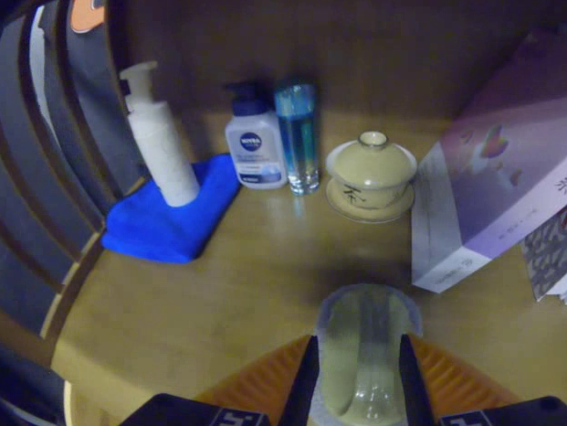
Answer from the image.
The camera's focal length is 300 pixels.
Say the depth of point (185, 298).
About 10 inches from the camera.
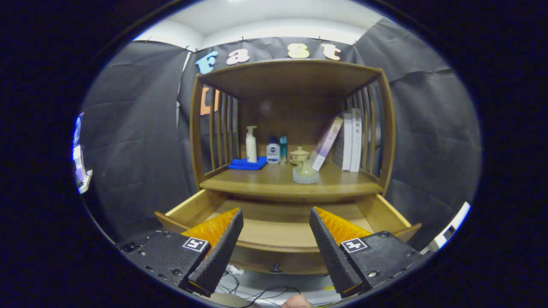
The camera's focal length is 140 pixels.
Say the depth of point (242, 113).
About 26 inches from the camera.
